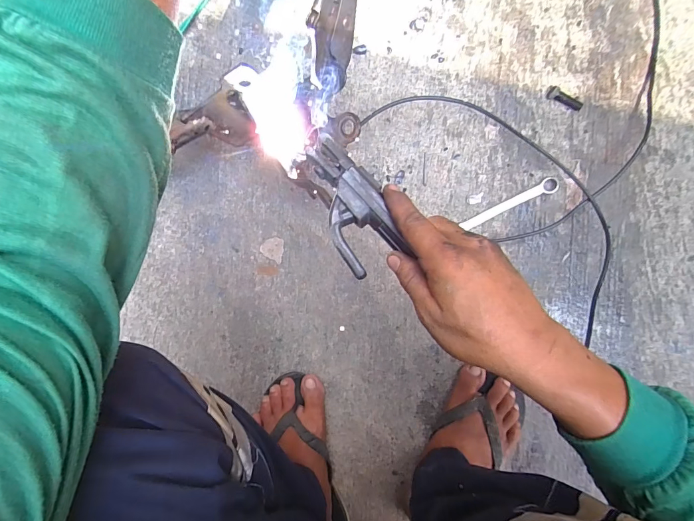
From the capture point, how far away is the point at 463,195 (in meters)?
0.525

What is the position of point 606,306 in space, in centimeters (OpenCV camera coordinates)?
(35.8, 6.4, 53.3)

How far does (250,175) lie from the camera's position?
0.526 meters

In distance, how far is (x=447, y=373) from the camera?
0.537 m

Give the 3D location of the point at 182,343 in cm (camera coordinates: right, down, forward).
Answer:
(-24.0, 12.1, 53.9)

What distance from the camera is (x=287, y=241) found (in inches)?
20.78

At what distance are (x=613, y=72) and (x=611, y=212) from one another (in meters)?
0.192

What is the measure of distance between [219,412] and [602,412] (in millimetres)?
263

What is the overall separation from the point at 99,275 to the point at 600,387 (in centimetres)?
30.0

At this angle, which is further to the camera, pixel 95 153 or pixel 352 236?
pixel 352 236

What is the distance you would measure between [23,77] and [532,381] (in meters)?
0.315

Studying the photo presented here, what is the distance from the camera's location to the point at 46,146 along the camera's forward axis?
0.520ft

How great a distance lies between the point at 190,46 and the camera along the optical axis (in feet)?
1.706

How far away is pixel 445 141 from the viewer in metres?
0.523

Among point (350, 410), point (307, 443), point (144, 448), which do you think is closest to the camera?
point (144, 448)

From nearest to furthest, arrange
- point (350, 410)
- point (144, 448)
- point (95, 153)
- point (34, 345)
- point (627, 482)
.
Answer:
1. point (34, 345)
2. point (95, 153)
3. point (144, 448)
4. point (627, 482)
5. point (350, 410)

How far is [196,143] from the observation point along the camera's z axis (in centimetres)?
52.4

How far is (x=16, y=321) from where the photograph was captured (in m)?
0.150

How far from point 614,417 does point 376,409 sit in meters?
0.347

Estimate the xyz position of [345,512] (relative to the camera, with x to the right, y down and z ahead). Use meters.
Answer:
(-0.003, 0.364, 0.545)

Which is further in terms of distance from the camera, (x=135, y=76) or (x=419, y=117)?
(x=419, y=117)

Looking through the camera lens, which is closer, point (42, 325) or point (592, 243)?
point (42, 325)

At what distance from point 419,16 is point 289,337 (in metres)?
0.482
